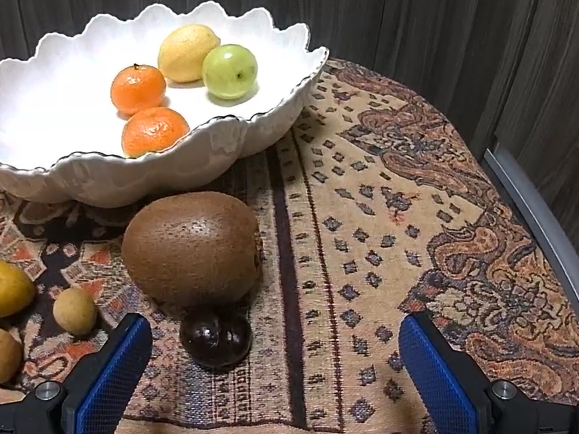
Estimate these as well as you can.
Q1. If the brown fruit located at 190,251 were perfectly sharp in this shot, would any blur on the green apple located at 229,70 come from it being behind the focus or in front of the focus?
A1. Behind the focus

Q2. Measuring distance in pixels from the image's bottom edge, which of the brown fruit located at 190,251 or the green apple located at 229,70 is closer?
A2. The brown fruit

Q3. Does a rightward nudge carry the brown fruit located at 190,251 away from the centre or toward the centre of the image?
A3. Toward the centre

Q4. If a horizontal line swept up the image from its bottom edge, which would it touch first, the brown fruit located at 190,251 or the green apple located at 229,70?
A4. The brown fruit

